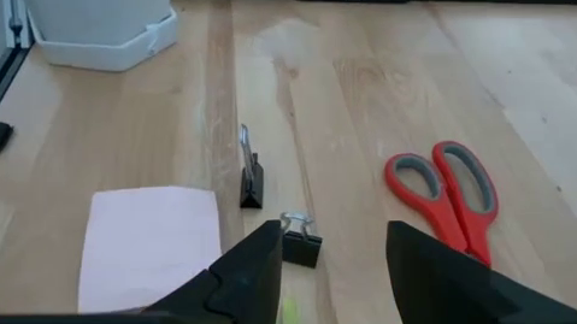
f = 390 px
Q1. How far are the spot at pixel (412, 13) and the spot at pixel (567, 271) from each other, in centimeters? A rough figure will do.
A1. Approximately 33 cm.

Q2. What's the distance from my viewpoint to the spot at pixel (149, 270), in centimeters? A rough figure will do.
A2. The spot at pixel (149, 270) sits about 21 cm away.

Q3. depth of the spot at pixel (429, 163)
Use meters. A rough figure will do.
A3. I'd say 0.28 m.

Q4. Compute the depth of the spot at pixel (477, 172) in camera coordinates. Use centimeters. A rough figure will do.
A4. I'd estimate 28 cm.

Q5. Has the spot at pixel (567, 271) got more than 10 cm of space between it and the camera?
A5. Yep.

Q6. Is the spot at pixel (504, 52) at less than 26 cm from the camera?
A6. Nope.

